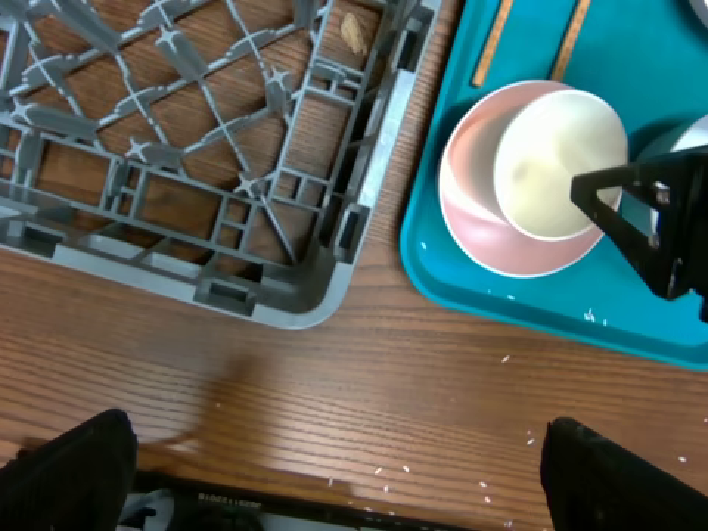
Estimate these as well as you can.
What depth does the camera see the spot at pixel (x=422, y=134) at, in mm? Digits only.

332

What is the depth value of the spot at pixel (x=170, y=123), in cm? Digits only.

30.0

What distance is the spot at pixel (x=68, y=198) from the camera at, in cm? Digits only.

30.1

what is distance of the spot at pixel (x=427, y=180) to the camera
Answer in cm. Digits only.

33.1

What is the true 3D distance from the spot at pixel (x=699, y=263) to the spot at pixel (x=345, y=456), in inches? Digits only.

10.6

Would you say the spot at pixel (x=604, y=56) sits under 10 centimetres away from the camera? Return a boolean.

False

